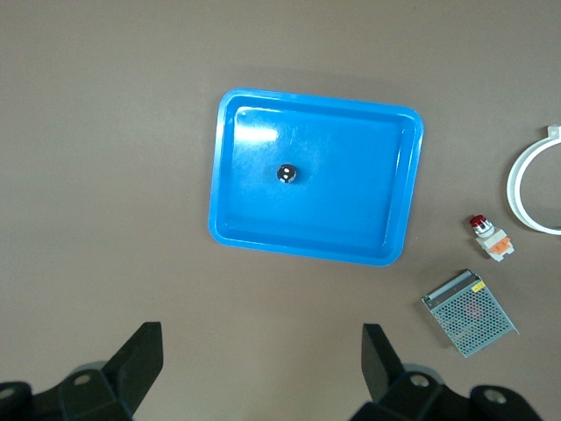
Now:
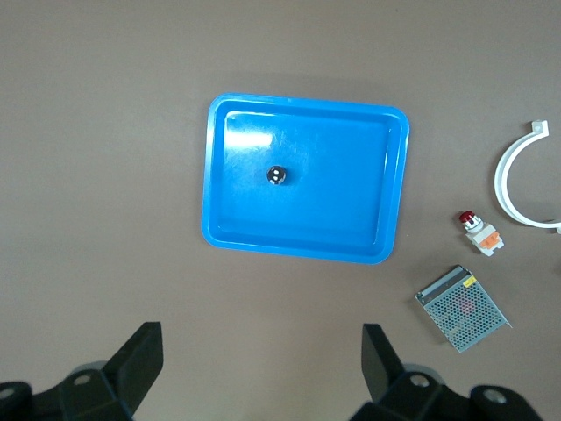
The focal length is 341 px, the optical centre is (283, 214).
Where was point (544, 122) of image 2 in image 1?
[559, 127]
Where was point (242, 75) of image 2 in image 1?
[254, 70]
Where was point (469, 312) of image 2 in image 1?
[476, 317]
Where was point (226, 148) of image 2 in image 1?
[235, 144]
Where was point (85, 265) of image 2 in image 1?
[88, 259]
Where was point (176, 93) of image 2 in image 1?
[186, 86]
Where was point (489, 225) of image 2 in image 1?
[500, 230]
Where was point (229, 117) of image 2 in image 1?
[239, 112]
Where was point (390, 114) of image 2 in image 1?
[404, 114]
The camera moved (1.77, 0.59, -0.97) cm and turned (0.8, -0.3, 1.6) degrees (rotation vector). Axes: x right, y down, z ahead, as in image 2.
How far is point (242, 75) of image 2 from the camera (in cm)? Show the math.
Match in image 1: (254, 70)
Lens distortion: small
Without the rotation = (254, 70) rotated by (-0.8, 0.3, -1.6) degrees = (252, 76)
Disparity in x = 252 − 242 = 10 px
Pixels from centre = 252 − 283 = -31 px
Depth = (focal length × move right − pixels from centre × move ahead) ÷ disparity = (341 × 1.77 − (-31) × (-0.97)) ÷ 10 = (603.57 − 30.07) ÷ 10 = 573.5 ÷ 10 = 57.4 cm
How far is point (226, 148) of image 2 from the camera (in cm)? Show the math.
Match in image 1: (235, 144)
Lens distortion: small
Without the rotation = (235, 144) rotated by (-0.8, 0.3, -1.6) degrees = (235, 150)
Disparity in x = 235 − 226 = 9 px, too small to triangulate
Depth by eye ≈ 59.8 cm
